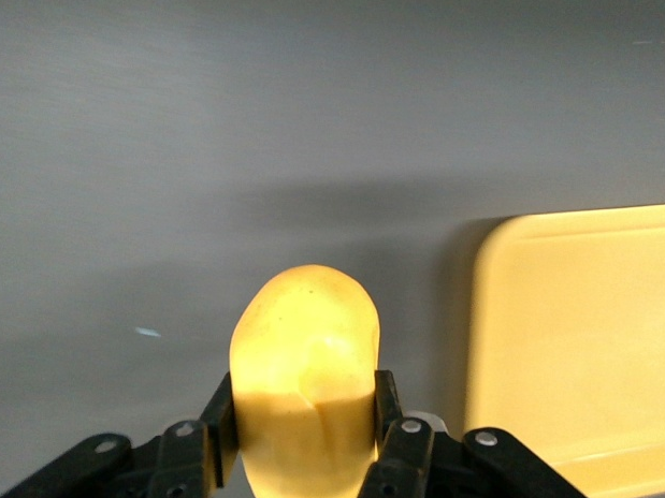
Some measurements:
The potato located at x=302, y=346 is how far from the camera?
A: 9 cm
B: 13 cm
C: 19 cm
B
Is the tray located at x=575, y=346 nearer than 60 cm to the camera or not?
A: Yes
B: No
A
Check: the point at x=407, y=458 nearer than 5.2 cm to camera?
A: Yes
B: No
B
The point at x=159, y=171 or the point at x=294, y=381: which one is nearer the camera?
A: the point at x=294, y=381
B: the point at x=159, y=171
A
What distance separates the point at x=322, y=201 from the camera?
A: 13 cm
B: 28 cm
B
Next: the point at x=340, y=337 or the point at x=401, y=155, which is closer to the camera?
A: the point at x=340, y=337
B: the point at x=401, y=155
A
